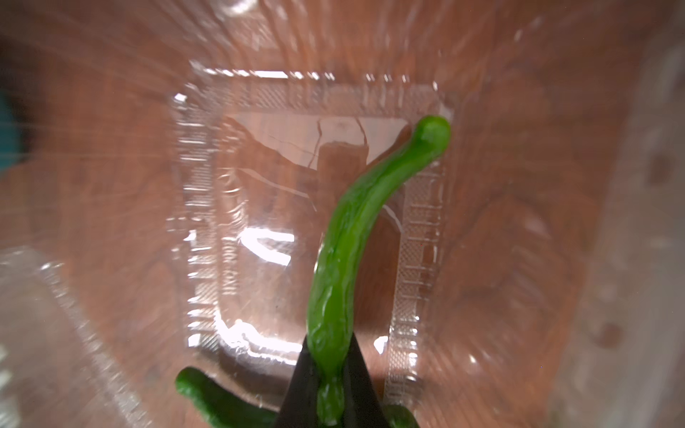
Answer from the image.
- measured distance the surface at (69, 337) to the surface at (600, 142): 9.2 inches.
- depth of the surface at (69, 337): 4.5 inches.
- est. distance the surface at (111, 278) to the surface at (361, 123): 4.9 inches.
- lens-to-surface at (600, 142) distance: 3.2 inches.
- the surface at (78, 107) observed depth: 3.6 inches.
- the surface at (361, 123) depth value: 3.4 inches.
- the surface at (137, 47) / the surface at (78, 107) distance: 1.3 inches.
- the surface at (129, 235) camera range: 4.0 inches.
